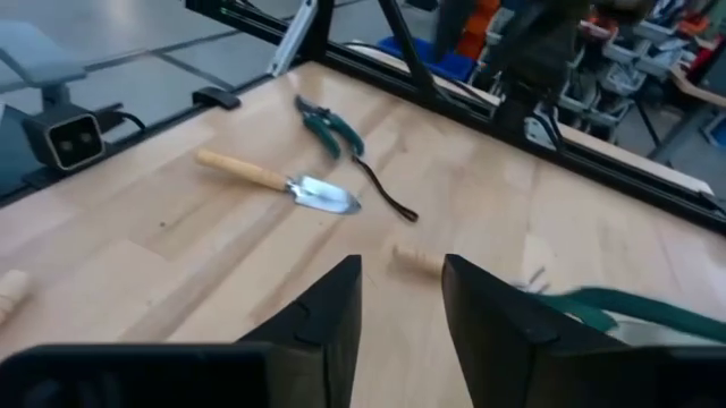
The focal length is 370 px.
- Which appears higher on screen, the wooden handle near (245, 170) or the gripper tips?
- the wooden handle near (245, 170)
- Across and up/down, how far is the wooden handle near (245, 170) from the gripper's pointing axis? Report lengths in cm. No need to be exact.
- left: 13 cm, down: 4 cm
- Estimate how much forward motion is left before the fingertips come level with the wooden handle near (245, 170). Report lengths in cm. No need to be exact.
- 27 cm
